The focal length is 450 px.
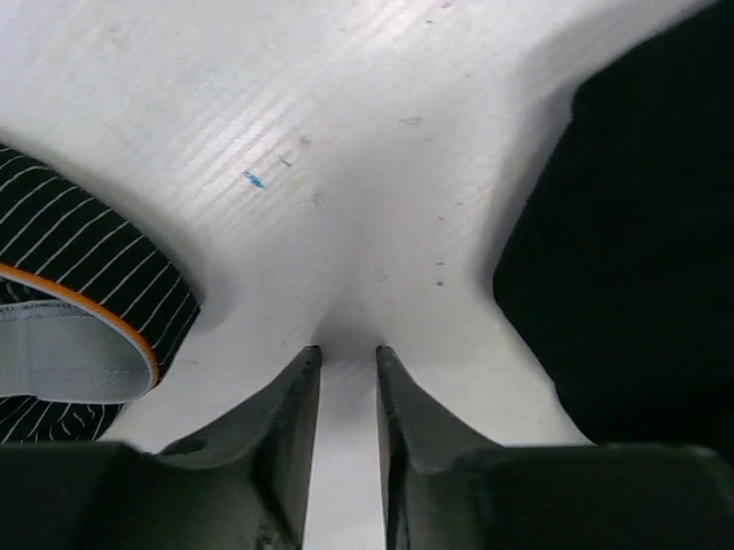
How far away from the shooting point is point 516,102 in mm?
119

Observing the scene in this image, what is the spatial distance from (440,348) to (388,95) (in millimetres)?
80

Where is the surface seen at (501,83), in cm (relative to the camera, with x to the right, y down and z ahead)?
(3.4, -5.2, 11.7)

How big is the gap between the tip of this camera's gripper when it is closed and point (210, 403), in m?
0.06

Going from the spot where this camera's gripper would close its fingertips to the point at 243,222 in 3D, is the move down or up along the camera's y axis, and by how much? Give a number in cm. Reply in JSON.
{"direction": "up", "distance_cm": 4.1}

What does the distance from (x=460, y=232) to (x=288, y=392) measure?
0.224 ft

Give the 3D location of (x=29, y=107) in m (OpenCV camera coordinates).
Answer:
(-0.095, -0.047, 0.122)

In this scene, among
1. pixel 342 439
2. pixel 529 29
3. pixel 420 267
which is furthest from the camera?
pixel 342 439

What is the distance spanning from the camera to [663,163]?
122 millimetres

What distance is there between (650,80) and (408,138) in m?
0.06

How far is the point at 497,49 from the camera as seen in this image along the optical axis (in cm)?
11.5

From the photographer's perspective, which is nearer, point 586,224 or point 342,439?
point 586,224

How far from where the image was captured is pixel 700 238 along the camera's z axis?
0.422ft

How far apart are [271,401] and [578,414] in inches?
4.45

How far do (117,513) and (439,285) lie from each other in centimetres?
11.4

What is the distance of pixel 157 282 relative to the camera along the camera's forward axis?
12.3 centimetres

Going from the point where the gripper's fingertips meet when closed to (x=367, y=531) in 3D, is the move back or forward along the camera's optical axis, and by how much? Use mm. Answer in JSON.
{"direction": "forward", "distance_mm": 35}

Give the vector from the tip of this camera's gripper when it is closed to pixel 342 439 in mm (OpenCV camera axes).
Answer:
(-4, 35, 16)

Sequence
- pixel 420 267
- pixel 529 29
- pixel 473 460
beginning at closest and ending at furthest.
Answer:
pixel 473 460
pixel 529 29
pixel 420 267

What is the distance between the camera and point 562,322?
0.14m

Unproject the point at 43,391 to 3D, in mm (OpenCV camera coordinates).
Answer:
(-99, 34, 133)

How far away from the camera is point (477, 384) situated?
154 millimetres

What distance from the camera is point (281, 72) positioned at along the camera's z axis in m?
0.12

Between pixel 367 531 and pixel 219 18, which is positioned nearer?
pixel 219 18

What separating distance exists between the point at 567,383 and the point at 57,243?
156mm

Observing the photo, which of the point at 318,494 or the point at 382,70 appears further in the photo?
the point at 318,494

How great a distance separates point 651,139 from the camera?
0.12 metres
